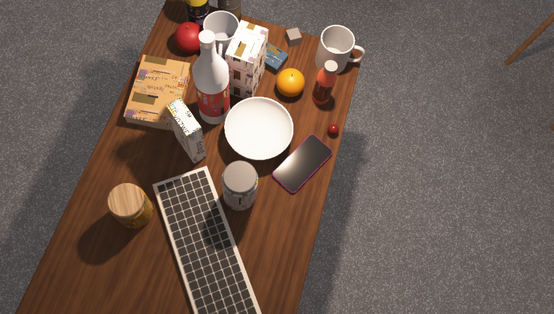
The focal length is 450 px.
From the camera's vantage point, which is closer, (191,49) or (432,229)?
(191,49)

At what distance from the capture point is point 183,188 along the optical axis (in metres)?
1.017

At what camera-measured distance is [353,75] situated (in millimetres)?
1178

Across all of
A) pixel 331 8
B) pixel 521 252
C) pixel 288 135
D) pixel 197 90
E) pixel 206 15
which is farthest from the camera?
pixel 331 8

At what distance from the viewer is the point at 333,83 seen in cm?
105.0

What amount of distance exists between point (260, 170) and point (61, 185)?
44.28 inches

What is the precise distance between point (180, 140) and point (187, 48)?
0.821ft

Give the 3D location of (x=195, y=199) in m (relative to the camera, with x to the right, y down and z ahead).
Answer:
(-0.185, 0.095, 1.007)

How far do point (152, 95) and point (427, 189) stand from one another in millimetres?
1314

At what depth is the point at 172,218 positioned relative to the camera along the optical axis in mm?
987

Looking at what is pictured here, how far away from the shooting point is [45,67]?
78.59 inches

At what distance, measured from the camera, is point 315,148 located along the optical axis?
3.558 ft

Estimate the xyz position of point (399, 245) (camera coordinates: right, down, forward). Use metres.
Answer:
(0.503, 0.364, 1.834)

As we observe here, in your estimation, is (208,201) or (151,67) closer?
(208,201)

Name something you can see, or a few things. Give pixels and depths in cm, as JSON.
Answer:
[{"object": "keyboard", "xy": [204, 245], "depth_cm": 97.4}, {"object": "box", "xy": [275, 58], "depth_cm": 114.6}, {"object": "jar", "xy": [240, 185], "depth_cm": 90.0}, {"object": "mug", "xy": [338, 44], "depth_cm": 117.7}]

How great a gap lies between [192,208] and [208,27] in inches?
18.34

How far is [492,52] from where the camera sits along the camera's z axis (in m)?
2.224

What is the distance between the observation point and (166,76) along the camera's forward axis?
109.4 cm
